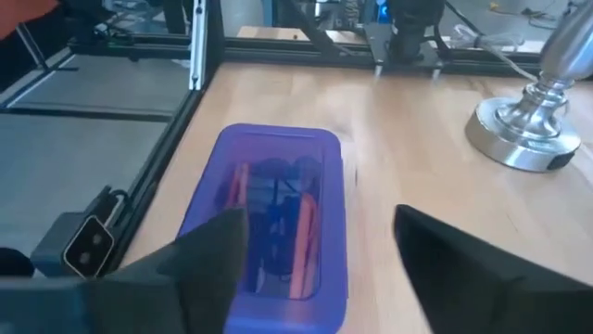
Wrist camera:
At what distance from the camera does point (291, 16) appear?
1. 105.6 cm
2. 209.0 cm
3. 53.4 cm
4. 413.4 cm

3

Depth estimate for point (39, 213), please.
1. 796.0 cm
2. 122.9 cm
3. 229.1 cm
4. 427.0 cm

2

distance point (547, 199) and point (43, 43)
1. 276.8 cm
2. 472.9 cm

1

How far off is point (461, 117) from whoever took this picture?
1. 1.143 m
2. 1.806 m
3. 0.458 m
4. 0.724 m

3

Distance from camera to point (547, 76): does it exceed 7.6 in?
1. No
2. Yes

2

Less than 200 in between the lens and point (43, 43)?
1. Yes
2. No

1

